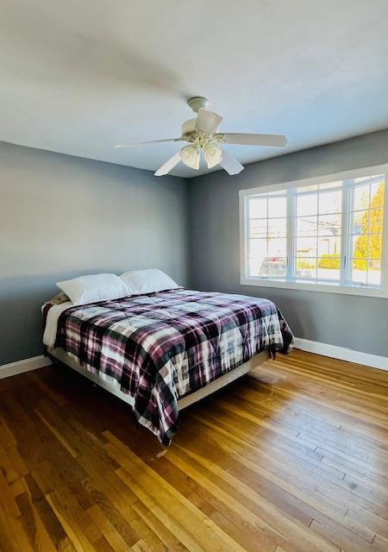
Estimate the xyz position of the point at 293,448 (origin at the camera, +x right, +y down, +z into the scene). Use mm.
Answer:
(658, 1142, 1928)

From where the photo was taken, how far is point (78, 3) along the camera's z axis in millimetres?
1310

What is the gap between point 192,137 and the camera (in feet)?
6.88

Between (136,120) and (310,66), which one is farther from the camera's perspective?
(136,120)

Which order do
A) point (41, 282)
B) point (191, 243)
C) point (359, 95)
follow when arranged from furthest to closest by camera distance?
point (191, 243), point (41, 282), point (359, 95)

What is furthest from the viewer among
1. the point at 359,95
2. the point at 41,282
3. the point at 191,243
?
the point at 191,243

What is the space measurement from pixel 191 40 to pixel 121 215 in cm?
261

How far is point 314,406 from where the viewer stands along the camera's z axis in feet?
7.87

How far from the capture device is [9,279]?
308 cm

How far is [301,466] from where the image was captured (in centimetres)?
178

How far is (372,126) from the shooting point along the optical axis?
2.76 meters

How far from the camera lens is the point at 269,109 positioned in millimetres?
2398

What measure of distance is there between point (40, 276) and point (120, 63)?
7.86ft

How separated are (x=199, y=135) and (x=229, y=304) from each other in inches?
58.9

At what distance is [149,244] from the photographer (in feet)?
14.2

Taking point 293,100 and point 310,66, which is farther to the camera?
point 293,100

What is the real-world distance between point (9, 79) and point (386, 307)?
369cm

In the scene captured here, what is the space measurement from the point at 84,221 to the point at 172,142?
1446mm

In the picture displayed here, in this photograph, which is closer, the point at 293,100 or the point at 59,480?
the point at 59,480

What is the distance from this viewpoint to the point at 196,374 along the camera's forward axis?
2139mm

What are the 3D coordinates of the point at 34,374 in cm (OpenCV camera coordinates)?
(-173, 107, 317)

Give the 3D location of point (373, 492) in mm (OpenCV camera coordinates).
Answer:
(977, 1174, 1587)

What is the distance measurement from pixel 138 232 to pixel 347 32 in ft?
10.3
